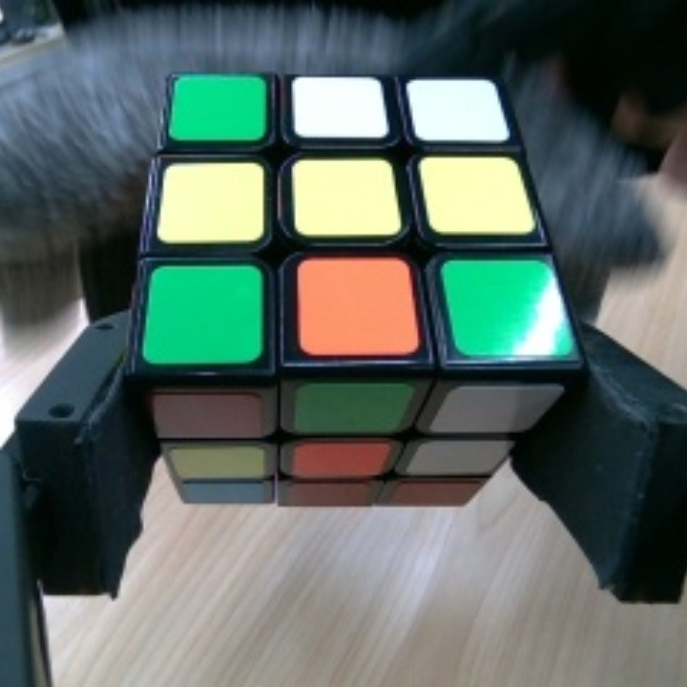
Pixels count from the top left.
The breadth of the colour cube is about 5.8 cm.
